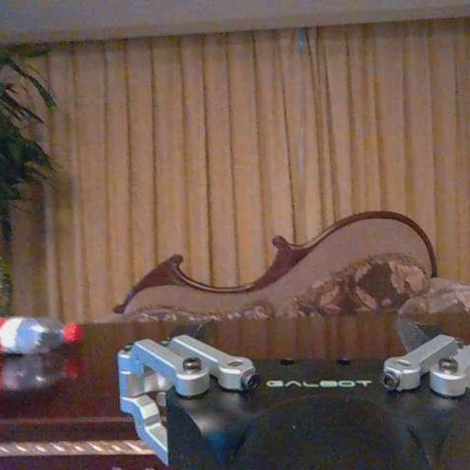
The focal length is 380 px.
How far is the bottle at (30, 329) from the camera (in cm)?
65.1
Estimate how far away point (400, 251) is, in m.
1.91
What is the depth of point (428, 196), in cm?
249.0
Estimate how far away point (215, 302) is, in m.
1.94
